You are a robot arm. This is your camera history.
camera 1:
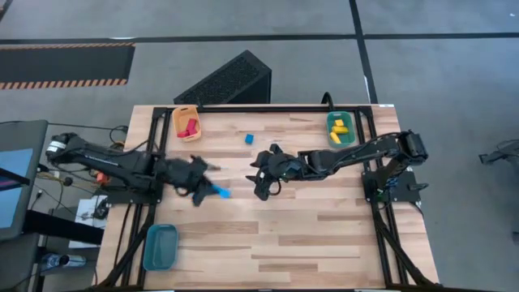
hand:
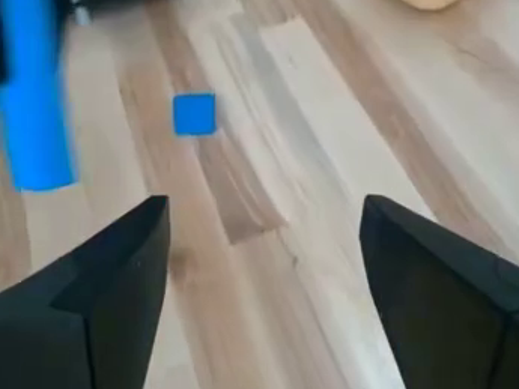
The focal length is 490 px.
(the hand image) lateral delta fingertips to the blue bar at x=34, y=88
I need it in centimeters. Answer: Left by 7.9 centimeters
